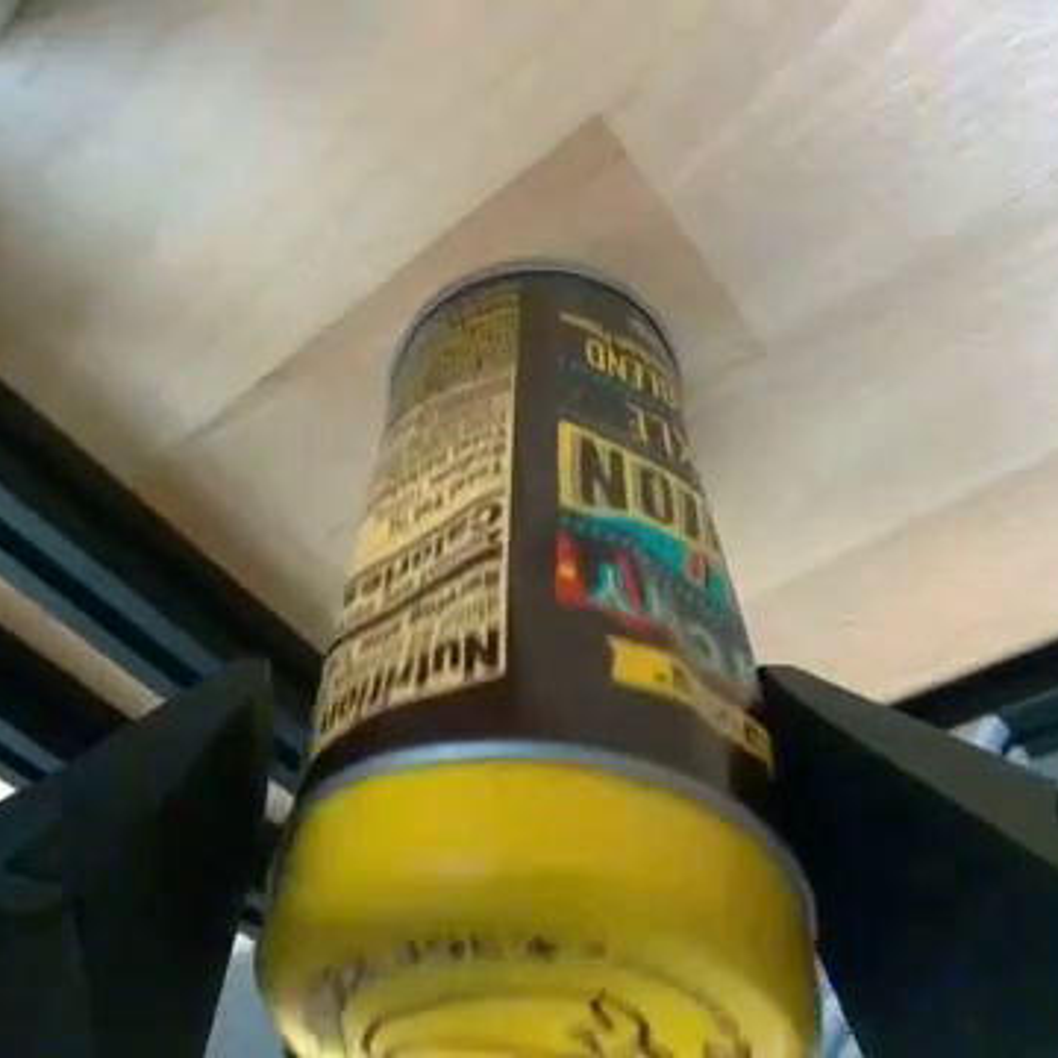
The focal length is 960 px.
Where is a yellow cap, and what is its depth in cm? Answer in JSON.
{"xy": [530, 909], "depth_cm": 7.1}
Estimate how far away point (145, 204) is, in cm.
15.1
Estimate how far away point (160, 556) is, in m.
0.188
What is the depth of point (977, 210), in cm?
14.0
